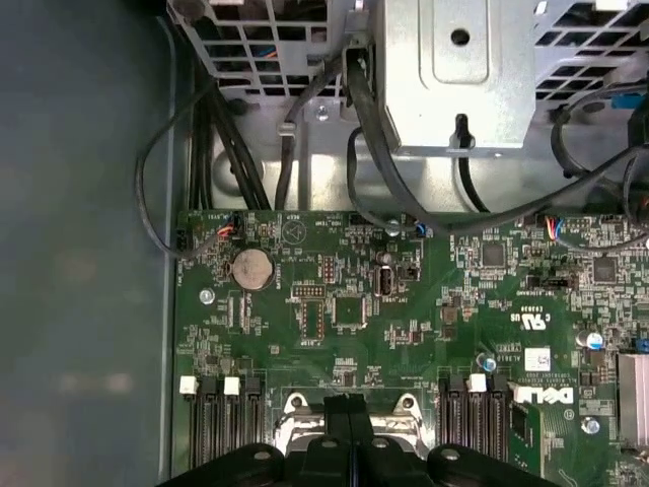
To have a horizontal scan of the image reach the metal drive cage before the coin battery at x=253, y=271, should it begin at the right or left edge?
Right
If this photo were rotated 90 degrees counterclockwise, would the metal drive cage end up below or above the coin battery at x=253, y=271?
Above
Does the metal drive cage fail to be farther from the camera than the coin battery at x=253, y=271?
Yes
